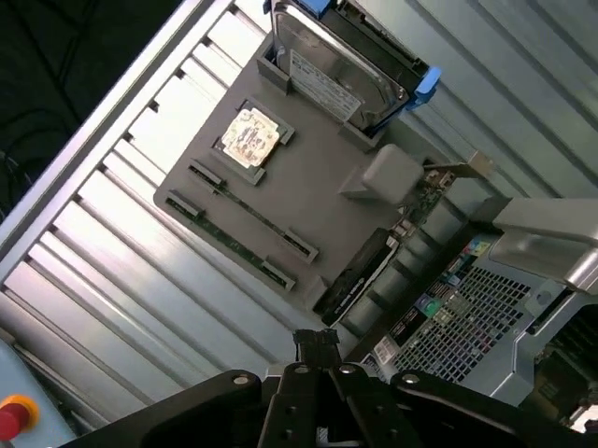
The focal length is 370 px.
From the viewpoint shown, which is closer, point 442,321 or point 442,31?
point 442,321

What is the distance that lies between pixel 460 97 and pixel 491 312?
0.217 meters

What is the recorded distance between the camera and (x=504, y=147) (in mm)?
369

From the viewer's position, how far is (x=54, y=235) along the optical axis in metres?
0.366

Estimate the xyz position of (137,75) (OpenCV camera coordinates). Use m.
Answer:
(-0.154, -0.148, 0.352)

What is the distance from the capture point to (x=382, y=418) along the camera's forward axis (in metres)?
0.081

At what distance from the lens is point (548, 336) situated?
0.225 meters

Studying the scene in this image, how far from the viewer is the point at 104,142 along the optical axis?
35.8 centimetres

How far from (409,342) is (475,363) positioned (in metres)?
0.083

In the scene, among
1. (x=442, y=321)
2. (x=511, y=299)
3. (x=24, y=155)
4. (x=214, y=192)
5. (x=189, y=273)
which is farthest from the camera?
(x=24, y=155)

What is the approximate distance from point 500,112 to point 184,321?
15.09 inches

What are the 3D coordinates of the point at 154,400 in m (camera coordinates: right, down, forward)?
(-0.150, 0.180, 0.381)

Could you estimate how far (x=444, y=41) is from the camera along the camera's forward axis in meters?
0.360

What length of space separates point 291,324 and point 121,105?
27.5 cm

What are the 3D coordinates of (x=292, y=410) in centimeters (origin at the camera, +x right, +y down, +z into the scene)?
(-0.1, 4.2, 8.4)

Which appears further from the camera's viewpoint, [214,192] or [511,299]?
[214,192]

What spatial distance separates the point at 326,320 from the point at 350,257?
0.273 feet

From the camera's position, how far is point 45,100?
1090 millimetres

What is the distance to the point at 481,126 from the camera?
1.204ft

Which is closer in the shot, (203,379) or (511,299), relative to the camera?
(511,299)

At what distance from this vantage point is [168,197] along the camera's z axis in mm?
335

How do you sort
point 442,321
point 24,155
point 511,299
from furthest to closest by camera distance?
1. point 24,155
2. point 442,321
3. point 511,299

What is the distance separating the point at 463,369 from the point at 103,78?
120.9cm
